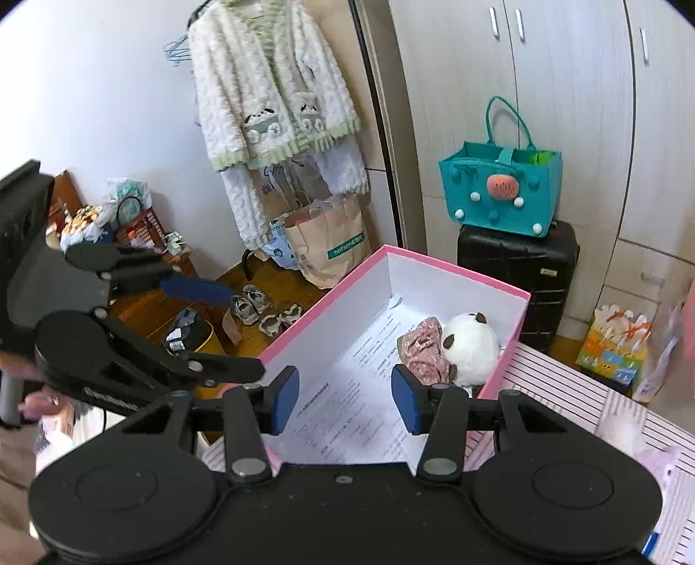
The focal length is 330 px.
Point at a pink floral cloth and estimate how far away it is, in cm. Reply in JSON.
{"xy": [421, 350], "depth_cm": 34.4}
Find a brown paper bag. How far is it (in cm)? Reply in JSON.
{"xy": [326, 234], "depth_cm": 128.3}
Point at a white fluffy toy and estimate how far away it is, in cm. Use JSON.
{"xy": [469, 340], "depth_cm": 33.8}
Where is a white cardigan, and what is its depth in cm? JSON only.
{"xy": [273, 97], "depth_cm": 89.9}
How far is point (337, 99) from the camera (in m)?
1.00
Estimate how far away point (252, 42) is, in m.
0.77
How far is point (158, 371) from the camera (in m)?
0.14
